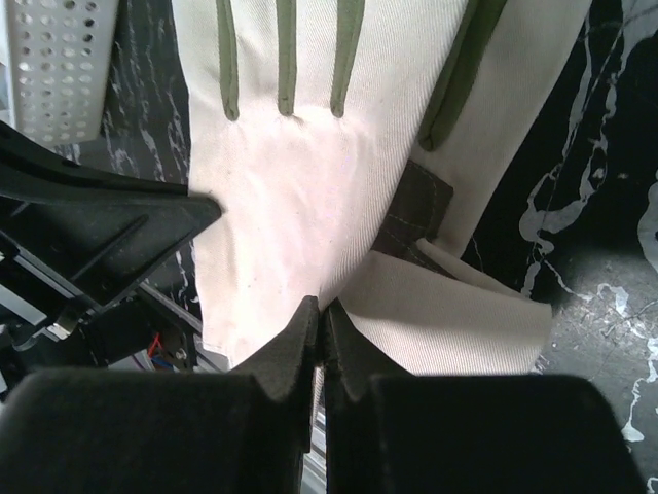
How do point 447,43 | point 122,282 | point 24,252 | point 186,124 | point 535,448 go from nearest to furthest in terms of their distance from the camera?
1. point 535,448
2. point 447,43
3. point 24,252
4. point 122,282
5. point 186,124

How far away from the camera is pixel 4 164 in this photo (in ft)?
0.618

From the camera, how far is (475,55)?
153 mm

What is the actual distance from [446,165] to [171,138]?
25.8cm

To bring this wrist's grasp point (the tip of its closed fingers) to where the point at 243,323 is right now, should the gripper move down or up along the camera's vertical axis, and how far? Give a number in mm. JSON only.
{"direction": "down", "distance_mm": 22}

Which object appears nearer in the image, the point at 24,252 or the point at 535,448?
the point at 535,448

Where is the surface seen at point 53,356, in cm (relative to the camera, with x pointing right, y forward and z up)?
(-27.1, 39.1, -10.3)

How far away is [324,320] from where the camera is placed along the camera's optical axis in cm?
12.2

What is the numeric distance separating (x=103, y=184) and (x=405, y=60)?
16.3 centimetres

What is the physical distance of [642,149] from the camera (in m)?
0.133

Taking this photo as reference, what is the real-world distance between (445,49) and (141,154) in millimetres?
356

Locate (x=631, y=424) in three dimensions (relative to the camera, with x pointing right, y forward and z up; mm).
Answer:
(122, 160, -70)

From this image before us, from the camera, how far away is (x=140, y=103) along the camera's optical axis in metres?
0.366

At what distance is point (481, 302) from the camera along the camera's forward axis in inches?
5.62

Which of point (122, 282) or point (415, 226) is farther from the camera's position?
point (122, 282)

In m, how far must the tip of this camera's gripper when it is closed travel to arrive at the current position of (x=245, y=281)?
0.084

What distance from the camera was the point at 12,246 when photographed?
0.185 meters

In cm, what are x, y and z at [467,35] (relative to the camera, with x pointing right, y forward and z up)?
(5.2, 15.1, 8.2)

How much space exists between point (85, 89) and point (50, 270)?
0.280 metres

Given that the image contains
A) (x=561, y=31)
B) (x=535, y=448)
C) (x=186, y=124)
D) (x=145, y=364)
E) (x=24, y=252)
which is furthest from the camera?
(x=145, y=364)

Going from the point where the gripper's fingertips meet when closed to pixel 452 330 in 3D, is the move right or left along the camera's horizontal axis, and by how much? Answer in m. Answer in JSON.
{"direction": "right", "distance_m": 0.046}

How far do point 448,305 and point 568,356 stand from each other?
69 millimetres

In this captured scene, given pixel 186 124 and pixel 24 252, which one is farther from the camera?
pixel 186 124

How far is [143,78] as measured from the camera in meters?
0.350

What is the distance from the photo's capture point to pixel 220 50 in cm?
17.4

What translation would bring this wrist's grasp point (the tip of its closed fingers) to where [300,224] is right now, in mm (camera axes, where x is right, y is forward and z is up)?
(-10, 27, 31)

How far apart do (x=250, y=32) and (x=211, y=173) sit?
0.069 m
